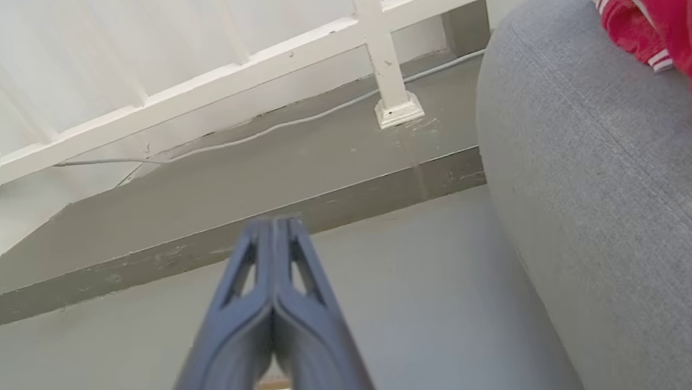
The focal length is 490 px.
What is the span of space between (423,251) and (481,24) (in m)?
0.492

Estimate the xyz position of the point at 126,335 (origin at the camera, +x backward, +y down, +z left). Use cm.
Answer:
(-76.2, 23.4, 36.2)

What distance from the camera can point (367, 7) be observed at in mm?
740

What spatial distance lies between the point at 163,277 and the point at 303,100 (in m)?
0.457

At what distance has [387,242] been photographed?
2.477ft

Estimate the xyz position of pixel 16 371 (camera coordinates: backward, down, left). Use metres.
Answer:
(-0.772, 0.315, 0.578)

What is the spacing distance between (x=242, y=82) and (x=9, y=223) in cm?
62.8

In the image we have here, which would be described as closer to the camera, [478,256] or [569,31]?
[569,31]

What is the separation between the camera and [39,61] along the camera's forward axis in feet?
3.128

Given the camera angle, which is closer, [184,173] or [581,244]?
[581,244]

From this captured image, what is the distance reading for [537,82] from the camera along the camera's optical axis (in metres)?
0.405

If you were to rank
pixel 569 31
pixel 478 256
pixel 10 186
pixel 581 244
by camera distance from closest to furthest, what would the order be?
pixel 581 244
pixel 569 31
pixel 478 256
pixel 10 186

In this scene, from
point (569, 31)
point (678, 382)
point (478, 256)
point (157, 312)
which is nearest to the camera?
point (678, 382)

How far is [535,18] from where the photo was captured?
44.7 centimetres

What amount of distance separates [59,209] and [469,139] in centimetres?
87.1

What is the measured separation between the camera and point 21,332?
84.6 cm

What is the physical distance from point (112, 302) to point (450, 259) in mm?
589

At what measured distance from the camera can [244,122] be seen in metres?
1.065

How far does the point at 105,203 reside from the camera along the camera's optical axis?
97.4cm

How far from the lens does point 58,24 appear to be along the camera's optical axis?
91.6 cm

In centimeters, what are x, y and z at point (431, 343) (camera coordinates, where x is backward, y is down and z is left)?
(-61.3, 17.7, -10.0)

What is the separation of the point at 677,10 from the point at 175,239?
716 millimetres

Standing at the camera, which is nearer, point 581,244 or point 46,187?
point 581,244
